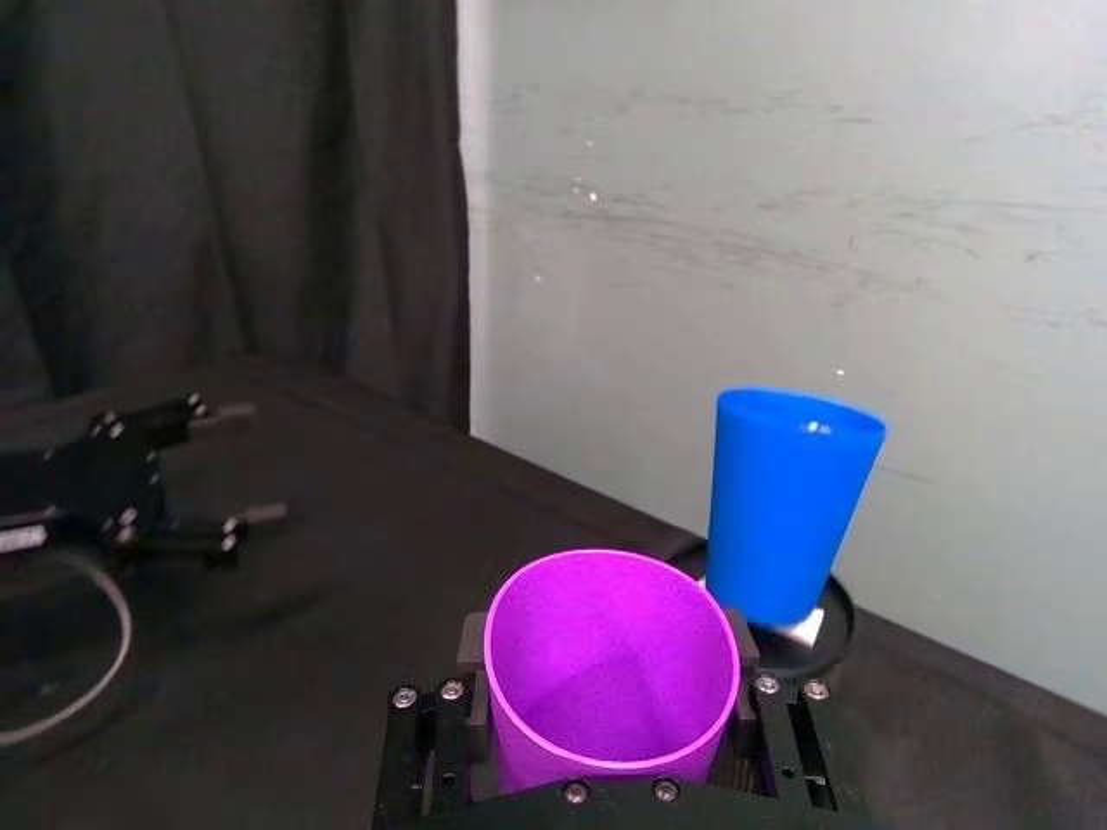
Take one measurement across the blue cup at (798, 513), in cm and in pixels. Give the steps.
True size ≈ 5.2 cm
Edges: (713, 479), (846, 532)
Size in the image = √((846 − 713)² + (532 − 479)²) = 143 px
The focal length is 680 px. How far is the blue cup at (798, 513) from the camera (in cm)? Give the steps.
Distance = focal length × true size / size in the image = 680 × 5.2 / 143 = 24.7 cm
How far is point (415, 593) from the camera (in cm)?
43.2
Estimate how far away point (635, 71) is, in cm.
72.2
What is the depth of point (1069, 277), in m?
0.539
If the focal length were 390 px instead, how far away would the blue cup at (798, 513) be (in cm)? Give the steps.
Distance = focal length × true size / size in the image = 390 × 5.2 / 143 = 14.2 cm
